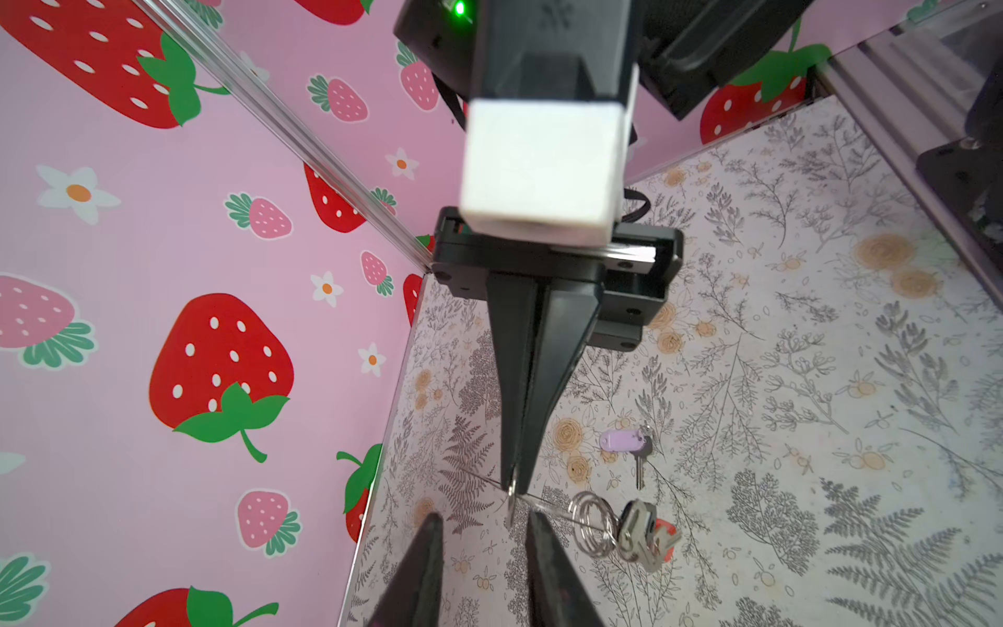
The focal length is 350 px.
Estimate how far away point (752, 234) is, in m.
0.423
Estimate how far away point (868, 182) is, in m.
0.378
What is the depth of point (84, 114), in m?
0.418
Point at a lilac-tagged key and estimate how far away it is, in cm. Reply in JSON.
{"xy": [621, 440], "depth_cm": 39.7}
